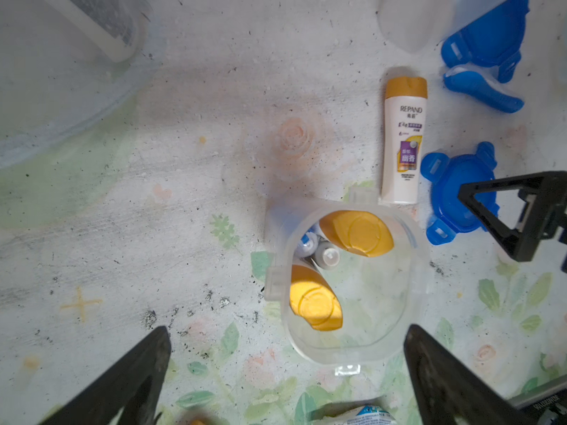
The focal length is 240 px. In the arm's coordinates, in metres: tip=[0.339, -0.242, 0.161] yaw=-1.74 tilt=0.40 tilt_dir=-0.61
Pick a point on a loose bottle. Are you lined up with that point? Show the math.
Loose bottle: at (400, 147)
Going straight down, the gripper lands at: (264, 241)
Offset right in the picture ~ 0.137 m
Offset up in the picture ~ 0.088 m
Picture right, in the arm's axes = (cos(yaw), sin(yaw)) = (cos(-1.74), sin(-1.74)) = (-0.168, -0.986)
Picture up, in the arm's axes = (-sin(yaw), cos(yaw)) = (0.986, -0.168)
Move = offset right * picture right + offset up * picture up = 0.137 * (-0.168, -0.986) + 0.088 * (0.986, -0.168) = (0.064, -0.150) m
New position = tip + move = (0.339, -0.242) + (0.064, -0.150) = (0.403, -0.392) m
Distance to move = sqrt(0.064**2 + (-0.150)**2) = 0.163 m
Lined up (within 0.02 m)? 0.163 >= 0.02, so no
